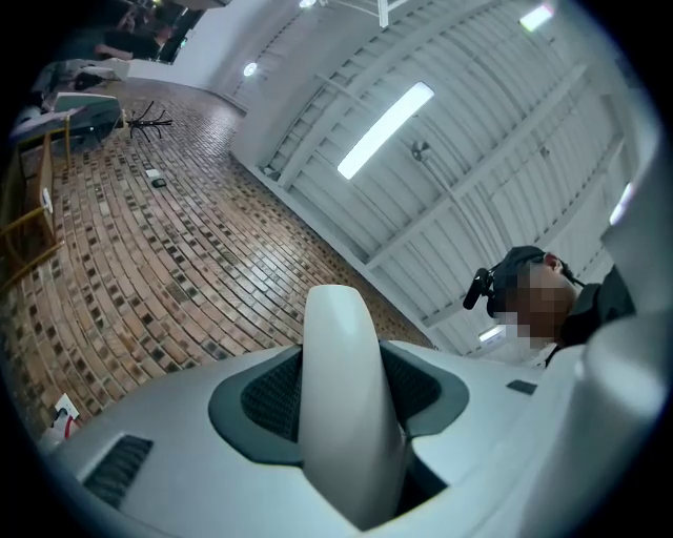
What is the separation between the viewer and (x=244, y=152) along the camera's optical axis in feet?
4.92

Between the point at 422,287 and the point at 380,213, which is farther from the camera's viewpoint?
the point at 422,287

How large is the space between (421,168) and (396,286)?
5.347 feet

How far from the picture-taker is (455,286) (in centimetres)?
205.8

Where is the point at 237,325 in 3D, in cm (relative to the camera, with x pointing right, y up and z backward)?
(-49.3, -28.5, -67.1)

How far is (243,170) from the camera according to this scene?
57.37 inches

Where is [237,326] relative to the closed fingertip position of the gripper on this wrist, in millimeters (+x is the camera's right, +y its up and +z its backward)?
(-499, -236, -557)

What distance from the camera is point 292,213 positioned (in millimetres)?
1621

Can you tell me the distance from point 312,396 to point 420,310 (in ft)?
9.20

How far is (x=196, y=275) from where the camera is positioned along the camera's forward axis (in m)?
0.65

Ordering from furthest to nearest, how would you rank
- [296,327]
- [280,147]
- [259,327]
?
[280,147] > [296,327] > [259,327]

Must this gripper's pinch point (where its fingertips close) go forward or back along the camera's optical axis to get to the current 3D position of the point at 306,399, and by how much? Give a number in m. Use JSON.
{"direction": "back", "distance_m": 0.046}

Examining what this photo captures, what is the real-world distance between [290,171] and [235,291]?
1.62 m

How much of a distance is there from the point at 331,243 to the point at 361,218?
1.806 ft

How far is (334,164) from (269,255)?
1.41 meters

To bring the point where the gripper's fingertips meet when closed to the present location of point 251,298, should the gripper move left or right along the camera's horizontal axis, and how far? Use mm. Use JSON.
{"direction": "left", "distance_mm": 489}

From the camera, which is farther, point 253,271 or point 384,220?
point 384,220

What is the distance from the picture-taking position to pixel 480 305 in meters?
2.06

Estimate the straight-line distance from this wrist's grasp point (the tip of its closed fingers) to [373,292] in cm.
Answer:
175.1

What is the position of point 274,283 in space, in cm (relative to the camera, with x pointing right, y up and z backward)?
(-40.9, -10.6, -97.8)

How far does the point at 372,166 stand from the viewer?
164.9cm

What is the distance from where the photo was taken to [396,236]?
6.231ft

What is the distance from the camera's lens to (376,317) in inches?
60.16

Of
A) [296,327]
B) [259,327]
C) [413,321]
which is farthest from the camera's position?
[413,321]

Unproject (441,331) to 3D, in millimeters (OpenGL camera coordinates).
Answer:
(1877, -1188, -2495)

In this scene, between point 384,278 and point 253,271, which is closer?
point 253,271

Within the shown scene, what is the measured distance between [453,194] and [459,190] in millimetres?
192
